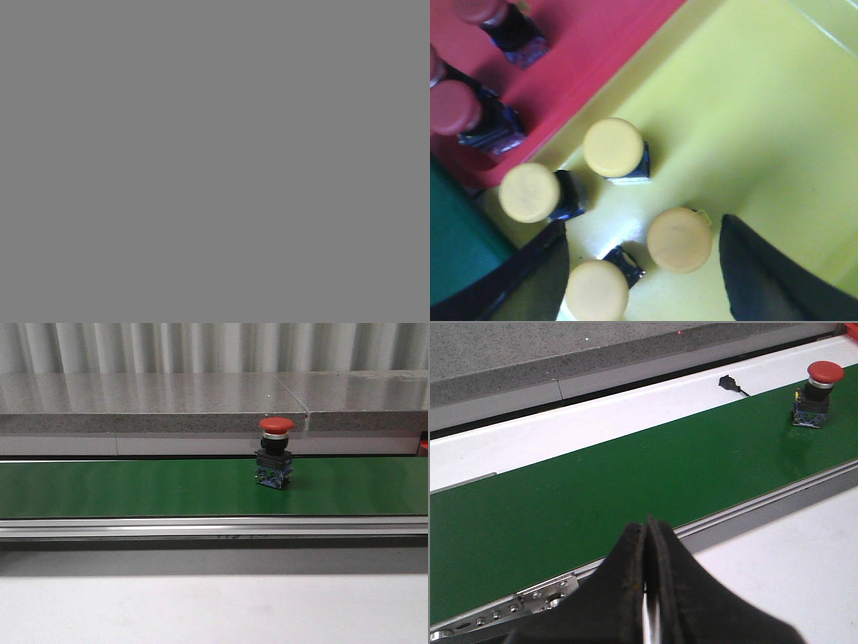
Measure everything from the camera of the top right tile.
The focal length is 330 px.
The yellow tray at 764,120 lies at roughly 272 mm from the camera.
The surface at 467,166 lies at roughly 264 mm from the camera.
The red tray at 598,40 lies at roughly 300 mm from the camera.
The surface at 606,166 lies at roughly 205 mm from the camera.
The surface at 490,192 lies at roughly 259 mm from the camera.
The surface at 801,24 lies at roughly 282 mm from the camera.
